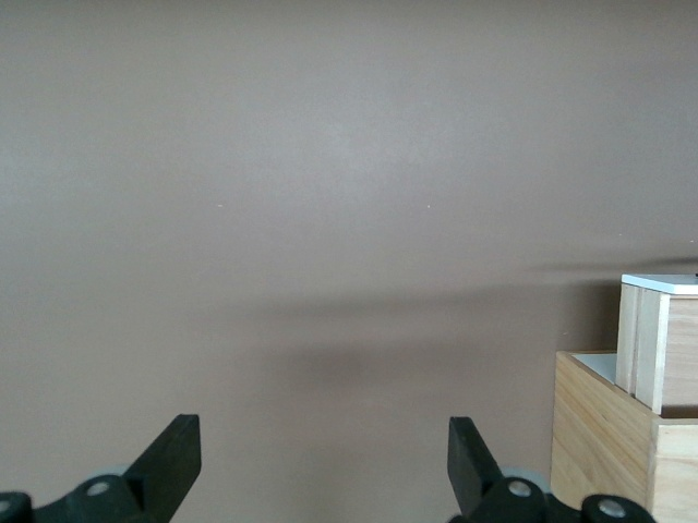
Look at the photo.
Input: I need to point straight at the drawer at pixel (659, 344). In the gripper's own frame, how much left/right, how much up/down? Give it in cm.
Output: right 31.0 centimetres / down 3.6 centimetres
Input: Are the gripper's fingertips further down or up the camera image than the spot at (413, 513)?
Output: up
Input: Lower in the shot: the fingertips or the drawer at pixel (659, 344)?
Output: the fingertips
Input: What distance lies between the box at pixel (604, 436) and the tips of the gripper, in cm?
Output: 43.6 centimetres
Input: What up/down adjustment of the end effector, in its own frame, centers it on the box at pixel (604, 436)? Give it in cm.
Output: down 15.2 centimetres
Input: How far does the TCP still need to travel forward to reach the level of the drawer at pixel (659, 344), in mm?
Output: 244 millimetres
